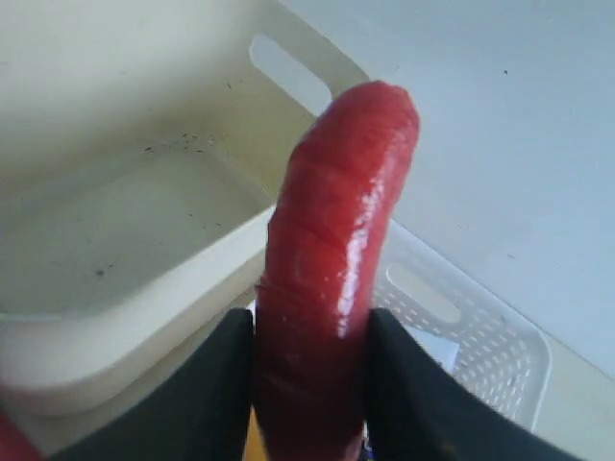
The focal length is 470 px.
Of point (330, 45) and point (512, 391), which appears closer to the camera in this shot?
point (512, 391)

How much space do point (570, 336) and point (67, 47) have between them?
42.0 centimetres

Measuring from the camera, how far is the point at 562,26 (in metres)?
0.276

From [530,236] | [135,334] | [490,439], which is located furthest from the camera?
[530,236]

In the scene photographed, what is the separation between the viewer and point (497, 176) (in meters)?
0.350

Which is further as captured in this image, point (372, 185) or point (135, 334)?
point (135, 334)

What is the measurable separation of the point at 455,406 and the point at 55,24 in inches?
11.26

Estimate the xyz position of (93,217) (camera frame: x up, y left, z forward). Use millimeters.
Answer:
(-4, 146, 330)

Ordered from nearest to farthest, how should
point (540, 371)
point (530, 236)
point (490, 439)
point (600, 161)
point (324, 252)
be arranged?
1. point (490, 439)
2. point (324, 252)
3. point (540, 371)
4. point (600, 161)
5. point (530, 236)

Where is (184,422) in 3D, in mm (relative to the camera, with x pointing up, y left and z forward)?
(-30, 17, 68)

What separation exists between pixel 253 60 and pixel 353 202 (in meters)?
0.297

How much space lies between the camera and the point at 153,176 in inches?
14.51

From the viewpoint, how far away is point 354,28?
1.150 ft

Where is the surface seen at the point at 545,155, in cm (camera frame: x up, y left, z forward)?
(3.8, -16.1, 32.1)

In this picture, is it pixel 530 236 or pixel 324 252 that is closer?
pixel 324 252

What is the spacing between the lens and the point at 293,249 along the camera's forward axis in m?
0.097

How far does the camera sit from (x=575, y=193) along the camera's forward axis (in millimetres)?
325

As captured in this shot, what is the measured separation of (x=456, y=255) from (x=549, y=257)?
0.233 feet

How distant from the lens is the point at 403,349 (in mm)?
91

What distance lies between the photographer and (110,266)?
310mm

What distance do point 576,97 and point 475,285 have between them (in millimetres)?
131

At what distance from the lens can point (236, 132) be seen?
386 millimetres

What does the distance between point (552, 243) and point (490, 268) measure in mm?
56
